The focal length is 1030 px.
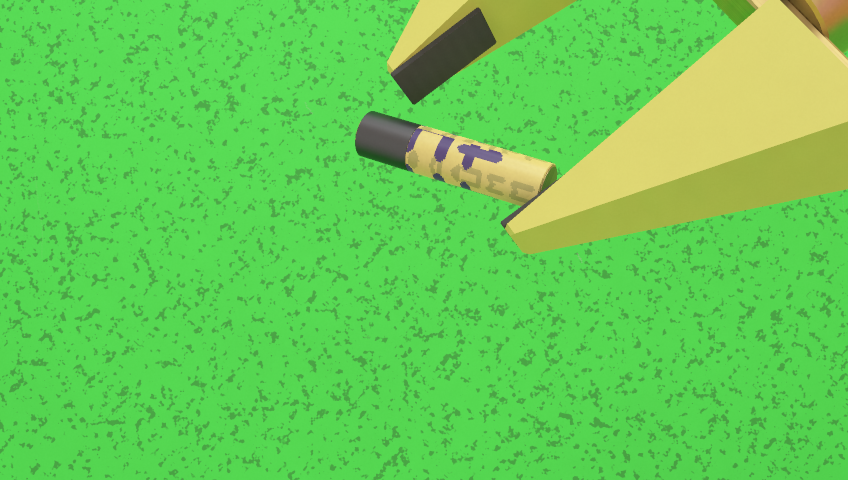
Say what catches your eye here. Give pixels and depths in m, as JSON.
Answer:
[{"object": "battery", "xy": [453, 158], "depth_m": 0.217}]

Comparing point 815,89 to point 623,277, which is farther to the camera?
point 623,277

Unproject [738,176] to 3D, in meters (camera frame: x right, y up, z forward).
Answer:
(0.060, 0.012, 0.197)

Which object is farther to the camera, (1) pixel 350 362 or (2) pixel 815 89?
(1) pixel 350 362

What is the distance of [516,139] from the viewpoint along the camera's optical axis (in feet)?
1.410

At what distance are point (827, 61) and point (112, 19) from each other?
0.330 meters

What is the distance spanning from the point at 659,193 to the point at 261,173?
0.256m

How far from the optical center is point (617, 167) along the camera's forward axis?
0.198 m

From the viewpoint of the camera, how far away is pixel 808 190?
212 mm

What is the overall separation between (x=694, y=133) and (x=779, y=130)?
1.5 cm

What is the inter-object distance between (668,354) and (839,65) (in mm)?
250

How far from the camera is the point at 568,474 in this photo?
0.413 meters

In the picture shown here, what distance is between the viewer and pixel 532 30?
435mm

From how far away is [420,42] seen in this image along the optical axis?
0.728 feet

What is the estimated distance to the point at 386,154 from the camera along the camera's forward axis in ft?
0.734

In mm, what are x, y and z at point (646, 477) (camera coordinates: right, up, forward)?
(89, -95, 413)

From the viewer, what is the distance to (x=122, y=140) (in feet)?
1.409

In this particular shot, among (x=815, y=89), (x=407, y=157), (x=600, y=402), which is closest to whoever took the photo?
(x=815, y=89)
